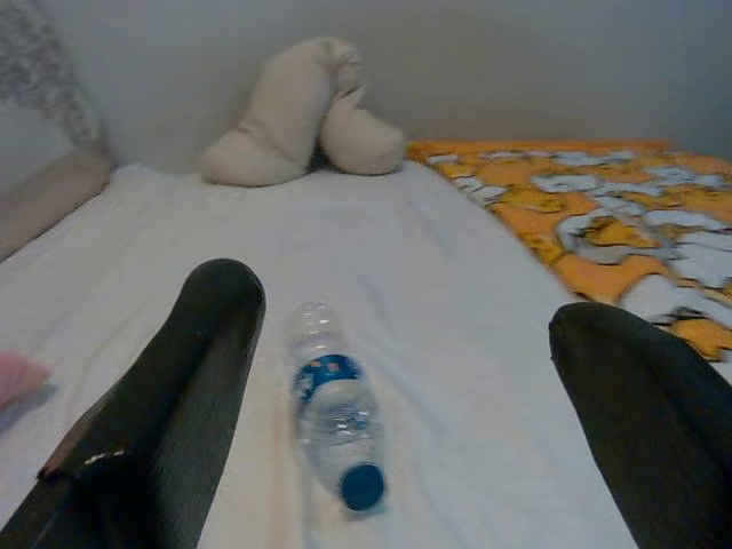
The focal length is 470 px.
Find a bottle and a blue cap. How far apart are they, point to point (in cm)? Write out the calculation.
Bottle: pixel (336, 414), depth ≈ 34.0 cm
Blue cap: pixel (361, 485), depth ≈ 30.4 cm
Offset across the image ≈ 4.0 cm
Depth offset = 34.0 − 30.4 = 3.6 cm
Distance = √(offset across the image² + depth offset²) = √(4.0² + 3.6²) = 5.4 cm
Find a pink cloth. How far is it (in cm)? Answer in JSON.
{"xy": [21, 376], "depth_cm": 38.2}
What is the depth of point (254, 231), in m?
0.771
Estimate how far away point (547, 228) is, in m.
0.748
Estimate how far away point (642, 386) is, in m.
0.073
